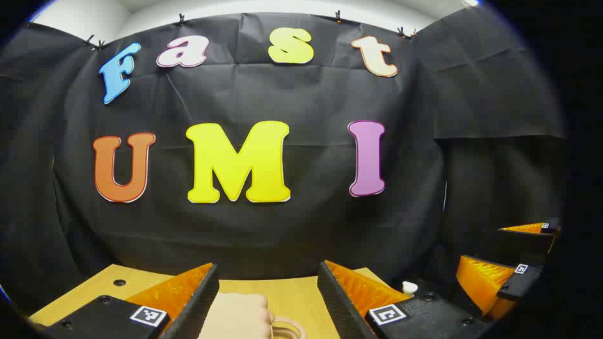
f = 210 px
The spot at pixel x=224, y=266 appears at a camera distance of 566 millimeters.
From the viewpoint of this photo, the spot at pixel x=274, y=65 is 630 millimeters away.
In this image, the depth of the spot at pixel x=317, y=184 is roughly 633 millimeters.
In this photo, of the spot at pixel x=137, y=83 and the spot at pixel x=329, y=295, the more distant one is the spot at pixel x=137, y=83.
The direct distance between the spot at pixel x=350, y=268 and the spot at pixel x=137, y=83 works out to 1166 millimeters.
The distance from the spot at pixel x=274, y=65 to the spot at pixel x=176, y=199 is 616 millimeters.
The spot at pixel x=350, y=268 has a depth from the camera of 671 millimeters.
